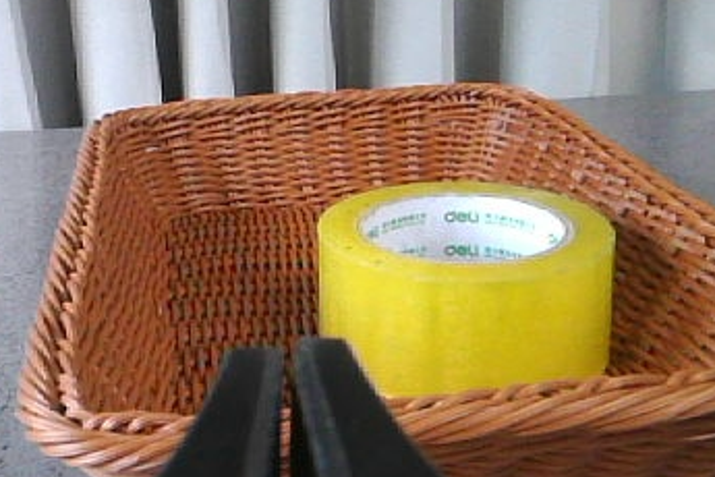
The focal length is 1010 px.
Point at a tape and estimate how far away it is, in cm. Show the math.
Pixel: (461, 285)
Edges: (319, 290), (609, 284)
Apparent size = √((609 - 319)² + (290 - 284)²) = 290 px
Physical size ≈ 10.3 cm
Depth = focal length × physical size / apparent size = 1010 × 10.3 / 290 = 35.9 cm
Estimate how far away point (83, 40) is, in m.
0.76
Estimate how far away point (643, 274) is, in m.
0.39
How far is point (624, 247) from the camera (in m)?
0.41
